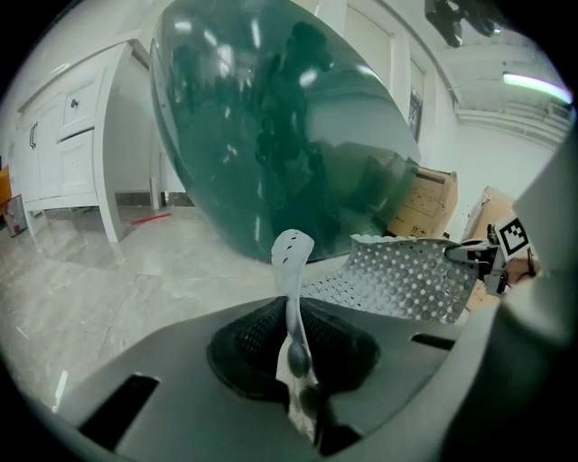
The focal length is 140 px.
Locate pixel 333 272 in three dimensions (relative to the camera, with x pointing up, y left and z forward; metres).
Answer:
(-0.140, -0.158, 0.449)

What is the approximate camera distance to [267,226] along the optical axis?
1.161ft

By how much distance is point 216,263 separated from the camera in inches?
15.25

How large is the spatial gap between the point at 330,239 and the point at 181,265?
48.6cm

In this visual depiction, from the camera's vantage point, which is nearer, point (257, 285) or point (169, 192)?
point (257, 285)

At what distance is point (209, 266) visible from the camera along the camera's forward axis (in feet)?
1.204

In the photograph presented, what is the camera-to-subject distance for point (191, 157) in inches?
9.64

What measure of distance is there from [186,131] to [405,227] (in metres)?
1.115

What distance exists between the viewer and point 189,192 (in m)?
0.327

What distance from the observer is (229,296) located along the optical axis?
0.294m

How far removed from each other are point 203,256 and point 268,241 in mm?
228

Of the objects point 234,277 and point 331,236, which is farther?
point 331,236

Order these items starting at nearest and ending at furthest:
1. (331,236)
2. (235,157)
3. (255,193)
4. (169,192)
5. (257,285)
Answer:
(235,157)
(255,193)
(257,285)
(331,236)
(169,192)

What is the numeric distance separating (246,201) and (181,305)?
0.283 m

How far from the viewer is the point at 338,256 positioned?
54.8cm

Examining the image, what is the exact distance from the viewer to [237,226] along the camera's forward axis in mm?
361

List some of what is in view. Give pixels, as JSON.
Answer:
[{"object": "white cabinet", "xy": [63, 144]}, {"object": "mat", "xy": [397, 280]}]

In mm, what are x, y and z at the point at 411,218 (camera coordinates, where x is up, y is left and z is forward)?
(83, -775, 682)
